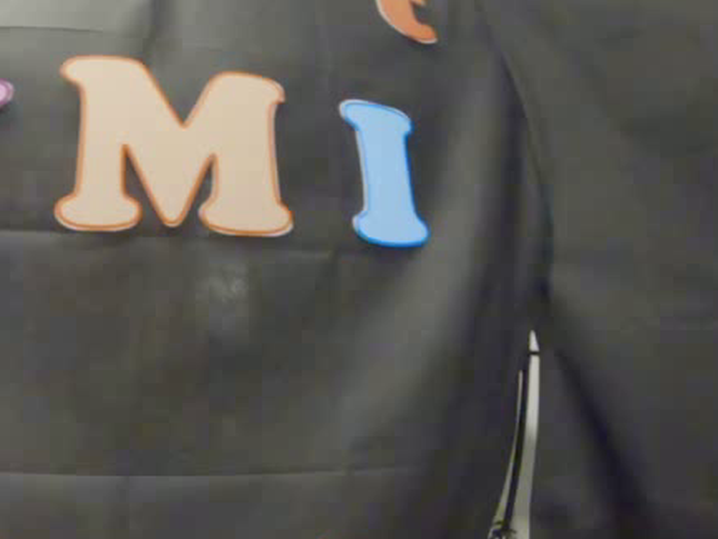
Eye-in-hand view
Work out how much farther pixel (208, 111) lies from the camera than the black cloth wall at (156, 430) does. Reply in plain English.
By about 13.6 cm.
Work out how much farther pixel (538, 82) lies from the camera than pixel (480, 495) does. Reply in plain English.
By about 33.1 cm.
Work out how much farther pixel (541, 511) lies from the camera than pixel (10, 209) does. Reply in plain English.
By about 36.7 cm.
